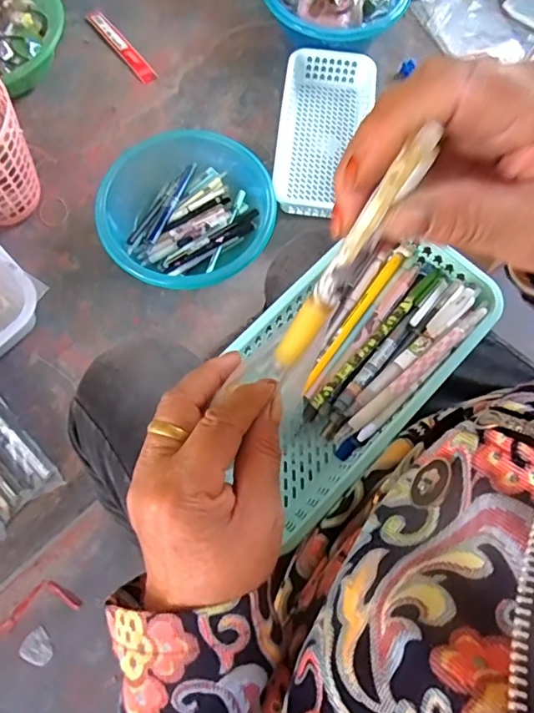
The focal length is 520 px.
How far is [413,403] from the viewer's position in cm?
37.6

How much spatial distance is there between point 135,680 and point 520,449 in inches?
7.45

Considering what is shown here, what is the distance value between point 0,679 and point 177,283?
609mm

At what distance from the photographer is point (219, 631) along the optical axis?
0.226 m

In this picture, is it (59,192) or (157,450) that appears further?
(59,192)

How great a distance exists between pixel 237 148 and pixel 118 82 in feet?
0.886

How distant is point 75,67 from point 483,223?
0.868 meters

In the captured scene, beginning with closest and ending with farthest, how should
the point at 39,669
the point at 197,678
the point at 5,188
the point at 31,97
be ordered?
the point at 197,678, the point at 5,188, the point at 39,669, the point at 31,97

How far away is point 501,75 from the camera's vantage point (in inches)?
6.11

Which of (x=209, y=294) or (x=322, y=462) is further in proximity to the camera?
(x=209, y=294)

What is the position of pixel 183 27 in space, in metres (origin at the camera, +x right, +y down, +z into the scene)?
(-0.141, -0.552, 0.879)

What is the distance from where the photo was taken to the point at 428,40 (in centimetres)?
86.5

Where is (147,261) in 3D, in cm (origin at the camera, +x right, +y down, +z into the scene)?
(-16.0, -12.7, 70.0)

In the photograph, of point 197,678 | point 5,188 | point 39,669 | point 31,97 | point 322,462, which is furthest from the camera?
point 31,97

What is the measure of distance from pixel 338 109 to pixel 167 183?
0.301m

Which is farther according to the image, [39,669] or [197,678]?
[39,669]

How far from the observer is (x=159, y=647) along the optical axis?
0.742 feet

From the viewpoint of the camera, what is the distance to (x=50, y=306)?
706 mm

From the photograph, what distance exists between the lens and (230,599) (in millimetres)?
227

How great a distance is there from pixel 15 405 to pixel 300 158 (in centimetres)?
53.0

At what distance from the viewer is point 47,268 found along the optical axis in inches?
28.58

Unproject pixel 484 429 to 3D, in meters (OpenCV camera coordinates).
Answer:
(0.091, 0.030, 0.218)

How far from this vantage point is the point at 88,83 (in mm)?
821
